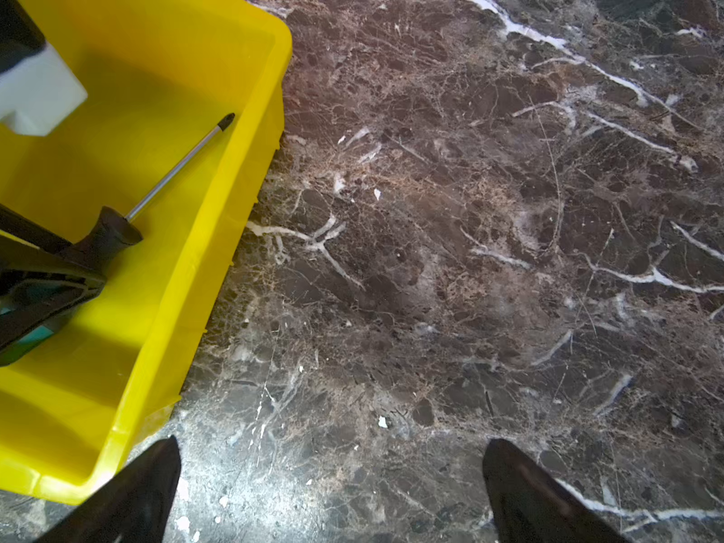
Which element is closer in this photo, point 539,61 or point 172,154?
point 172,154

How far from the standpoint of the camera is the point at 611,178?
27.3 centimetres

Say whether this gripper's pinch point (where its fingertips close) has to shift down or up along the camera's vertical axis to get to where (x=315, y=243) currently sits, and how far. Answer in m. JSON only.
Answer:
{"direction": "up", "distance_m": 0.071}

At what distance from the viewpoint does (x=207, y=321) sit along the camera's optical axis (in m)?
0.195

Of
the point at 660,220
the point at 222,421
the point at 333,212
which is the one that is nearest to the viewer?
the point at 222,421

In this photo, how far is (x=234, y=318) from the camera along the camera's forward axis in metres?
0.204

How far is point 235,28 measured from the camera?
0.519 feet

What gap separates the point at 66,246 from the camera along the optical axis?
0.161 meters

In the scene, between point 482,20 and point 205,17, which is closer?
point 205,17

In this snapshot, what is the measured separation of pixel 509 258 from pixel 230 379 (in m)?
0.221

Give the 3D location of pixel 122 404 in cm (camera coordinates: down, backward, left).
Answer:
(5.2, -11.7, 10.1)

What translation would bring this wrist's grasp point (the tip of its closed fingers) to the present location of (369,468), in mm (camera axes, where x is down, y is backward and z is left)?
(72, -111, -14)

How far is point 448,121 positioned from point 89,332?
0.982ft

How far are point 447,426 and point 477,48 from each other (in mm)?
284

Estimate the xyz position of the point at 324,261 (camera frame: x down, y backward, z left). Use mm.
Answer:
(-6, -222, 28)

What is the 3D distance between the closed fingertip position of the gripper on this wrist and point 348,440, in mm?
124

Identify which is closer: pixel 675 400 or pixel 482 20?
pixel 675 400

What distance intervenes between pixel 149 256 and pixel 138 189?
45mm

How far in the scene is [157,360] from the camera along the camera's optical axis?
124 mm

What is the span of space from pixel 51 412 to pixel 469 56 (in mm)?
372

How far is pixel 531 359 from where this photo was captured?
0.778ft

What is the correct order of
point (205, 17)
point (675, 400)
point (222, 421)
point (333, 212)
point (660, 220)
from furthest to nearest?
point (660, 220) → point (675, 400) → point (333, 212) → point (222, 421) → point (205, 17)

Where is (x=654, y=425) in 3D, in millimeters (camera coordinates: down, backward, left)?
(105, -245, -211)

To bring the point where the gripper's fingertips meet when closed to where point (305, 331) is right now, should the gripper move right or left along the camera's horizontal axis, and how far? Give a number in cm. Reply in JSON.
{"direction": "left", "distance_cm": 3.1}

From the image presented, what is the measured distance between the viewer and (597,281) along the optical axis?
0.842ft

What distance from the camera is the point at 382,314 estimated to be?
0.223 metres

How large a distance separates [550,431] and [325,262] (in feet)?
0.642
